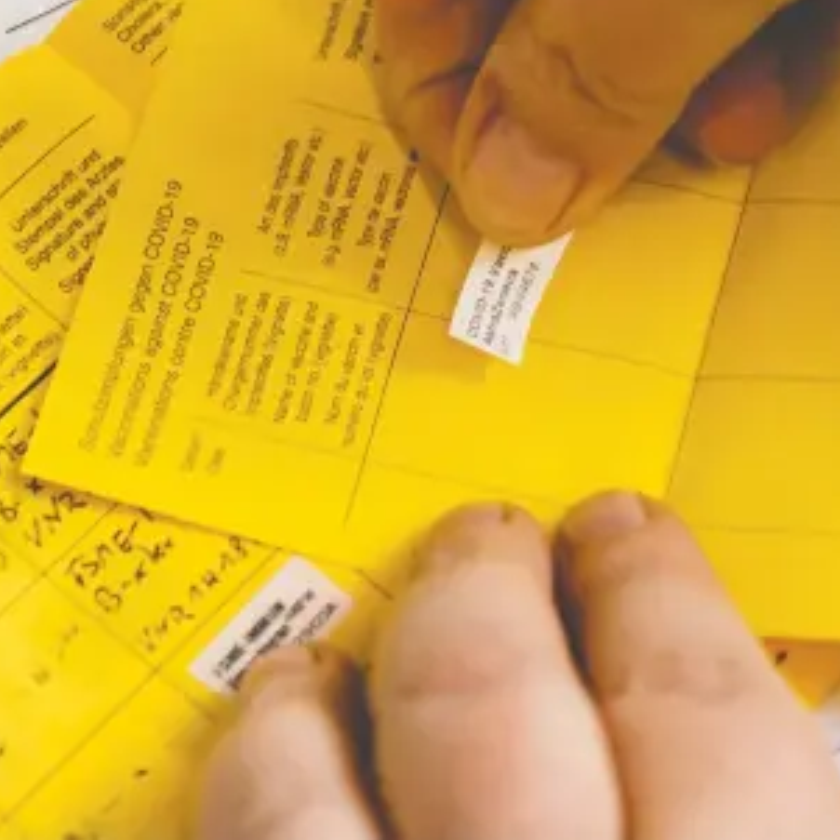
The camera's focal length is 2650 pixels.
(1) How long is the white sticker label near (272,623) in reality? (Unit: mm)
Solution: 25mm
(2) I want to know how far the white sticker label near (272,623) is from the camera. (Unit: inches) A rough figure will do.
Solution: 16in
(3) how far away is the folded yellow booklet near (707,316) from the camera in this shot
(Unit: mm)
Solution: 405mm
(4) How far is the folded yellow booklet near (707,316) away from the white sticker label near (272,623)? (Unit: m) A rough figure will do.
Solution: 0.08m
